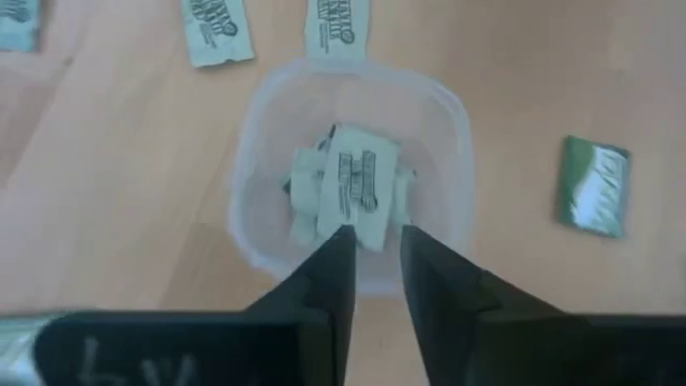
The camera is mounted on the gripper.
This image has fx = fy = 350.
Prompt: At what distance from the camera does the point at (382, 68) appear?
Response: 19.3 cm

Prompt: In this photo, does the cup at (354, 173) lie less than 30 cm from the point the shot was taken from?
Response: yes

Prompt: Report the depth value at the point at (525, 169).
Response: 18.9 cm

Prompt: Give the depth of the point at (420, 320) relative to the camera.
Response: 8.7 cm

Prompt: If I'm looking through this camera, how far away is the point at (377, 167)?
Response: 17.2 cm

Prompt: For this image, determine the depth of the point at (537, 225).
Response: 18.4 cm

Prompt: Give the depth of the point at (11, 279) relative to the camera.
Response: 16.0 cm

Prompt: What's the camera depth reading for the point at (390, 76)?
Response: 19.3 cm

